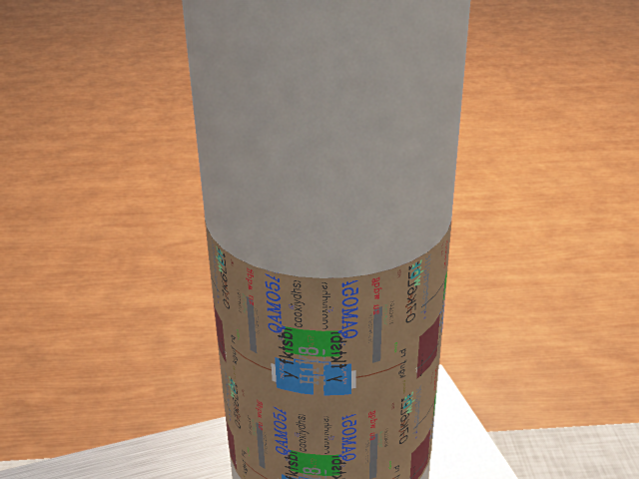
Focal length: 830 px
The depth of the surface at 593,387 is 1.6 m.
The depth of the surface at 40,154 is 2.5 m.
The depth of the surface at 436,381 is 0.3 m.
The depth of the surface at 485,153 is 2.5 m.
The depth of the surface at 24,137 is 2.6 m.
